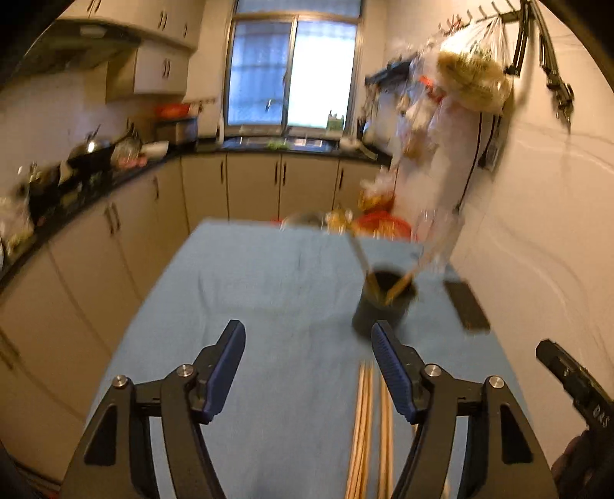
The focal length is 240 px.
Between the spot at pixel [271, 336] and the black phone at [466, 303], the greater distance from the camera belongs to the black phone at [466, 303].
In camera coordinates, the spot at pixel [426, 321] has a depth of 16 inches.
Measured from the camera, the closer of the dark utensil holder at [382, 305] and the spot at pixel [349, 79] is the dark utensil holder at [382, 305].
